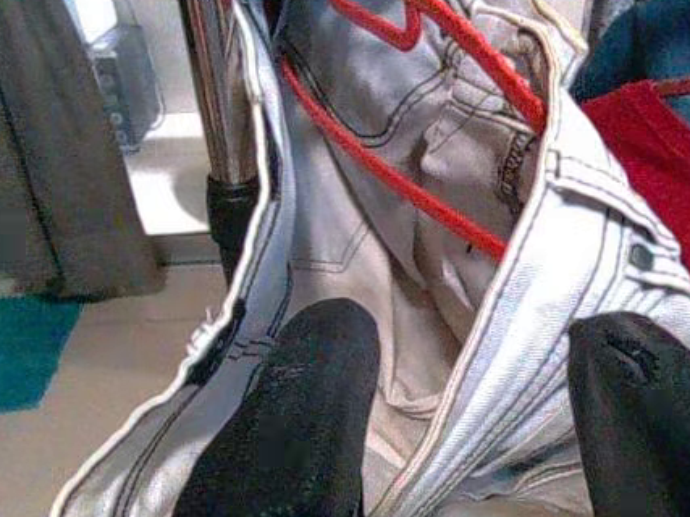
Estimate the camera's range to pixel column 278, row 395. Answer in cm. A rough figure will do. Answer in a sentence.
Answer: The distance between the lens and pixel column 278, row 395 is 8 cm.
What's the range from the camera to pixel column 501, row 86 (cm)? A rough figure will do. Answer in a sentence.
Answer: Pixel column 501, row 86 lies at roughly 20 cm from the camera.
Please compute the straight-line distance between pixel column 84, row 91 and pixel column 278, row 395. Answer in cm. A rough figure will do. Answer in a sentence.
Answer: Between pixel column 84, row 91 and pixel column 278, row 395, the distance is 115 cm.
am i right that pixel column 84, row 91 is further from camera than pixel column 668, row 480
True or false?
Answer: True
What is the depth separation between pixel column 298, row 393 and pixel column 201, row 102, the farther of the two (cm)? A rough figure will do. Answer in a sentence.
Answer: The extra depth of pixel column 201, row 102 over pixel column 298, row 393 is 19 cm.
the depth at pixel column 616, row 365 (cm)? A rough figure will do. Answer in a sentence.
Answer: The camera's distance to pixel column 616, row 365 comes out to 8 cm.
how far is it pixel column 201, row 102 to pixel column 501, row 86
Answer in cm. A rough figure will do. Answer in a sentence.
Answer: Pixel column 201, row 102 and pixel column 501, row 86 are 12 cm apart.
